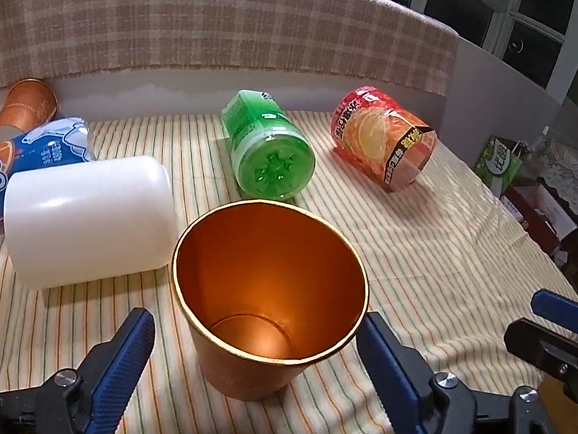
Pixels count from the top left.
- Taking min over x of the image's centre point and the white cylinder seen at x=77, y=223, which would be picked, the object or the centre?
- The object.
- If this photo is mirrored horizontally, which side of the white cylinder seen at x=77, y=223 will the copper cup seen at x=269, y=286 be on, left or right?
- Left.
